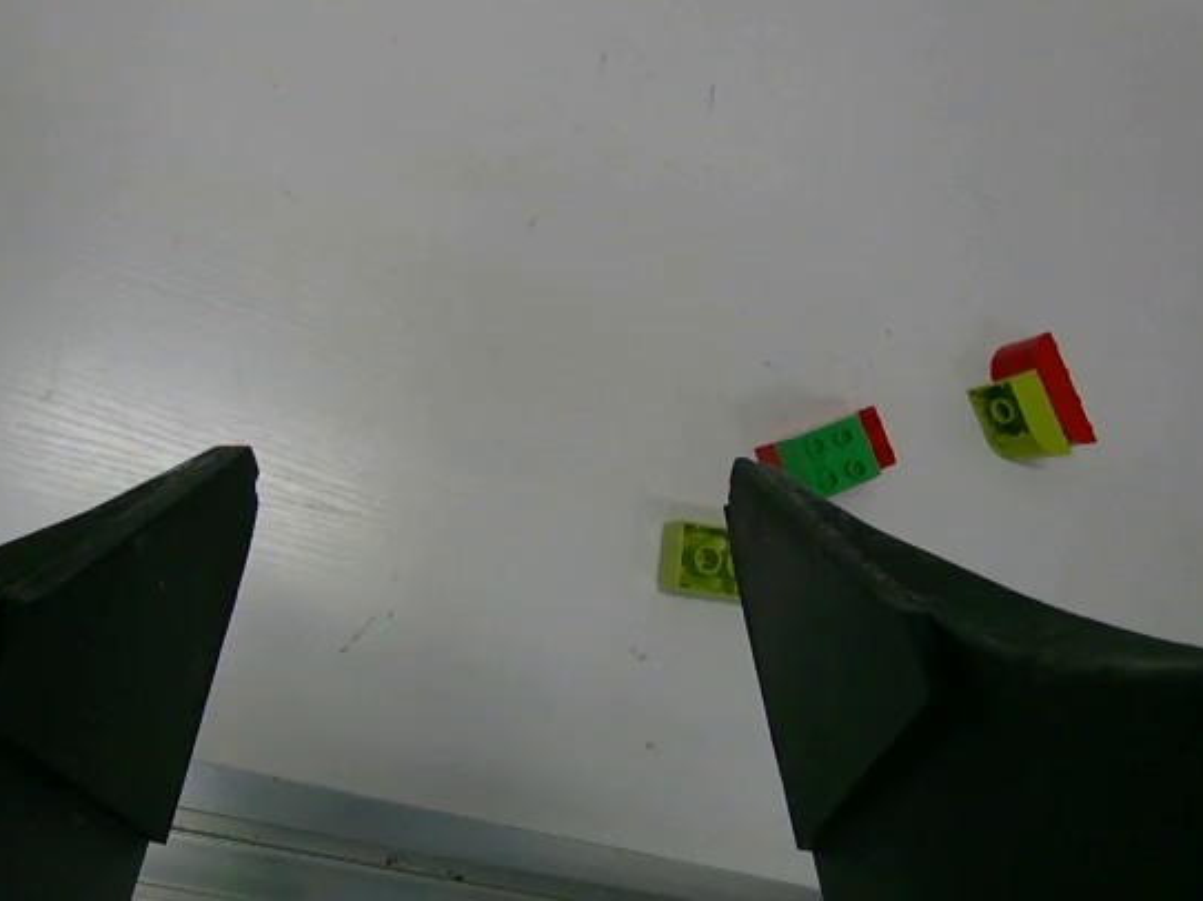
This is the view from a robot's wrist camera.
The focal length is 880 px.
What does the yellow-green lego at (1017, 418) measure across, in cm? 3.7 cm
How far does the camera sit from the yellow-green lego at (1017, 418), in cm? 45.7 cm
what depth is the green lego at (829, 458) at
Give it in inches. 15.9 in
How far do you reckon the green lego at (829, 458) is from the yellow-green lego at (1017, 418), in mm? 132 mm
